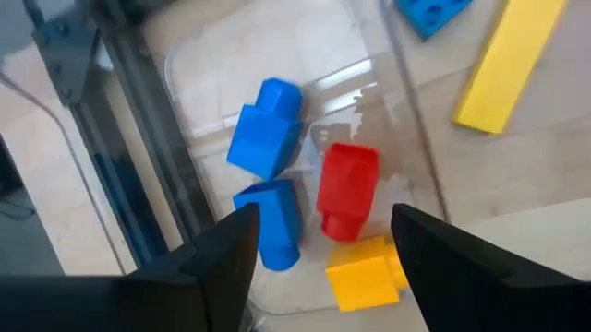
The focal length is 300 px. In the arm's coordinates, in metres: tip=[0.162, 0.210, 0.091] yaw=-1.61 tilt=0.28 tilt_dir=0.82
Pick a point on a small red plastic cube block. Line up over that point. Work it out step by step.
Small red plastic cube block: pixel (352, 160)
Spot straight below the gripper: (340, 184)
Gap right in the picture ≈ 0.006 m
Gap up in the picture ≈ 0.013 m
Picture right, in the arm's axes = (cos(yaw), sin(yaw)) = (cos(-1.61), sin(-1.61)) = (-0.039, -0.999)
Picture up, in the arm's axes = (-sin(yaw), cos(yaw)) = (0.999, -0.039)
Move = gap right × picture right + gap up × picture up = 0.006 × (-0.039, -0.999) + 0.013 × (0.999, -0.039) = (0.013, -0.007) m
Goal = tip + move = (0.162, 0.210) + (0.013, -0.007) = (0.175, 0.203) m
Distance to move = √(0.013² + (-0.007)²) = 0.015 m
Lined up before the move (within 0.02 m)? 0.015 < 0.02, so yes
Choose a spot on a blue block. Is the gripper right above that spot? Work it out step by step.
Blue block: pixel (271, 194)
Spot straight below the gripper: (340, 184)
Gap right in the picture ≈ -0.043 m
Gap up in the picture ≈ -0.010 m
Picture right, in the arm's axes = (cos(yaw), sin(yaw)) = (cos(-1.61), sin(-1.61)) = (-0.039, -0.999)
Picture up, in the arm's axes = (-sin(yaw), cos(yaw)) = (0.999, -0.039)
Move = gap right × picture right + gap up × picture up = -0.043 × (-0.039, -0.999) + (-0.010) × (0.999, -0.039) = (-0.008, 0.043) m
Goal = tip + move = (0.162, 0.210) + (-0.008, 0.043) = (0.154, 0.253) m
Distance to move = √((-0.008)² + 0.043²) = 0.044 m
Lined up (within 0.02 m)? 0.044 ≥ 0.02, so no
